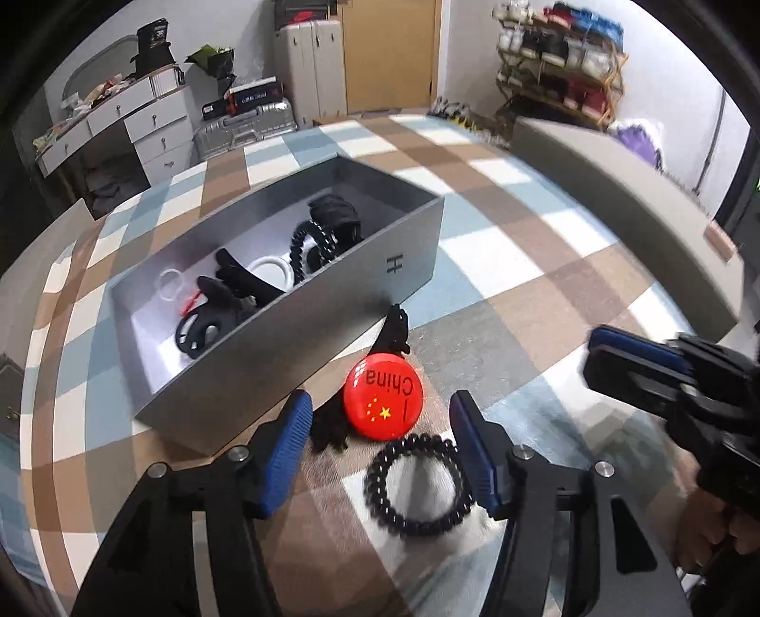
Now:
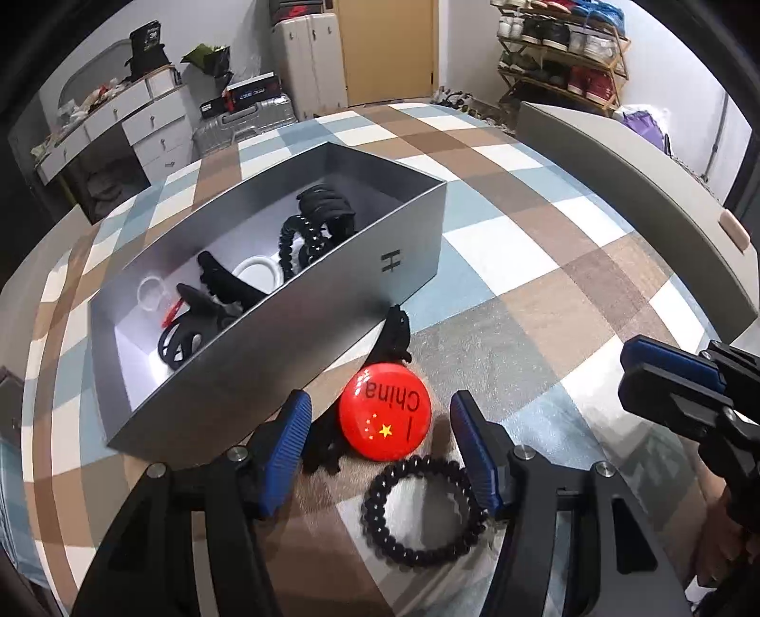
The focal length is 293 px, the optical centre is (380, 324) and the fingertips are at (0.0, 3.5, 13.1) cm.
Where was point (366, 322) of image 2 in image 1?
[370, 318]
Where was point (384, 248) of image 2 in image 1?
[389, 253]
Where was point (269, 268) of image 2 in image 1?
[280, 267]
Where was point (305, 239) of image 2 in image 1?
[317, 243]
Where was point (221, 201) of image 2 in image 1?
[239, 204]
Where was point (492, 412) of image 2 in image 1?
[480, 398]
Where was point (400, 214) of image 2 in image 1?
[403, 224]
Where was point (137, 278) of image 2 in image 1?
[156, 270]
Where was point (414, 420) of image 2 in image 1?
[409, 402]
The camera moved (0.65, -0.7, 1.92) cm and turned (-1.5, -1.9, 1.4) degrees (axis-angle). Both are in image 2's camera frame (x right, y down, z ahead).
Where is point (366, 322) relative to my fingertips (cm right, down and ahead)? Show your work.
Match in image 1: (370, 318)
Lens distortion: small
With the camera's turn undone = (370, 318) rotated by (1.5, 1.9, -1.4) degrees = (379, 310)
Parallax in x = 379 - 366 = 13 px
Pixels from centre = 379 - 380 = -1 px
Depth = (focal length × move right - pixels from centre × move ahead) / parallax = (293 × 0.65 - (-1) × 1.92) / 13 = (190.45 - (-1.92)) / 13 = 192.37 / 13 = 14.8 cm
Right of the camera = (x - centre x) × depth / focal length = (366 - 380) × 14.8 / 293 = -0.7 cm
Down from the camera = (y - centre y) × depth / focal length = (322 - 324) × 14.8 / 293 = -0.1 cm
Offset = (right, down, depth) - fingertips = (-0.7, -0.1, 14.8) - (0.0, 3.5, 13.1) = (-0.7, -3.6, 1.7) cm
Between the fingers? no
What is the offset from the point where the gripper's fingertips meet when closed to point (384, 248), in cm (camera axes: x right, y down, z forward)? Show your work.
Match in image 1: (389, 253)
Lens distortion: small
With the camera's turn undone = (389, 253) rotated by (1.5, 1.9, -1.4) degrees = (397, 244)
Parallax in x = 397 - 384 = 13 px
Pixels from centre = 397 - 380 = 17 px
Depth = (focal length × move right - pixels from centre × move ahead) / parallax = (293 × 0.65 - 17 × 1.92) / 13 = (190.45 - 32.64) / 13 = 157.81 / 13 = 12.1 cm
Right of the camera = (x - centre x) × depth / focal length = (384 - 380) × 12.1 / 293 = 0.2 cm
Down from the camera = (y - centre y) × depth / focal length = (248 - 324) × 12.1 / 293 = -3.1 cm
Offset = (right, down, depth) - fingertips = (0.2, -3.1, 12.1) - (0.0, 3.5, 13.1) = (0.2, -6.6, -1.0) cm
Between the fingers? no
